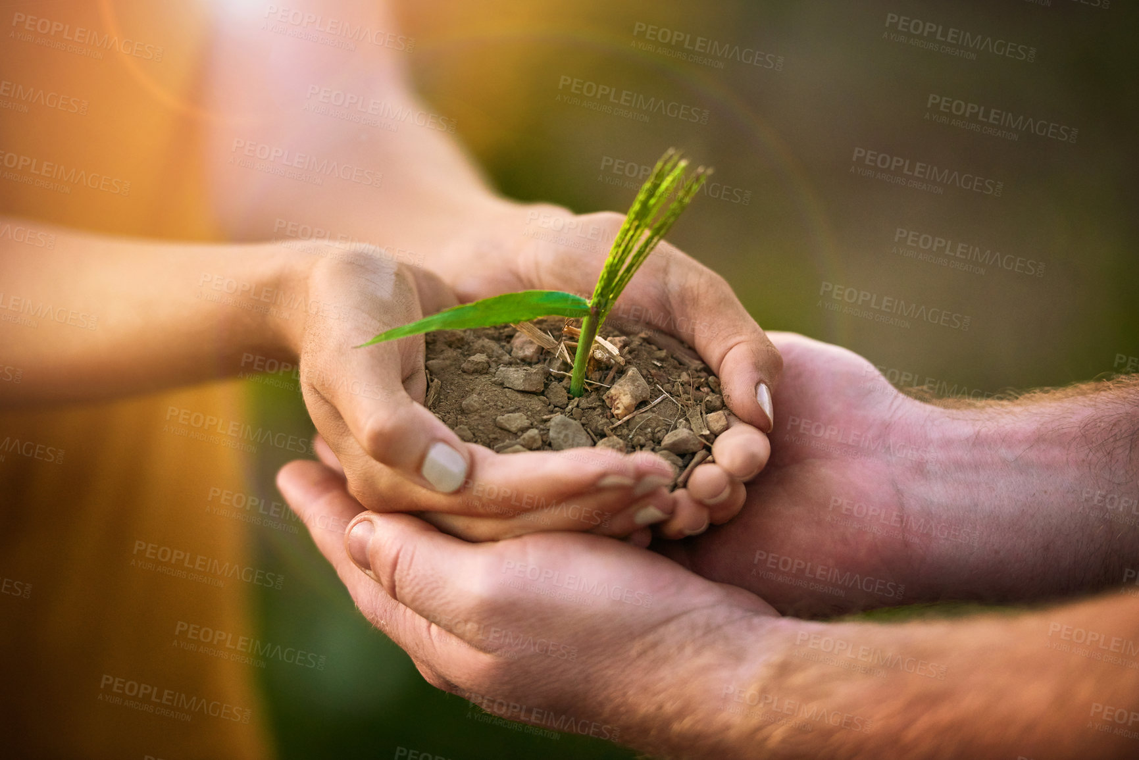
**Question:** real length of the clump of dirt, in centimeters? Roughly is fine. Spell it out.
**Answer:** ten centimetres

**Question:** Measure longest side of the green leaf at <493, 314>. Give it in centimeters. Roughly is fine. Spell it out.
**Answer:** seven centimetres

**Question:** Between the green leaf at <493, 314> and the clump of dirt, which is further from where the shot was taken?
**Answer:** the clump of dirt

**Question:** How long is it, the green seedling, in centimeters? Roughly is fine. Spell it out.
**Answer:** twelve centimetres

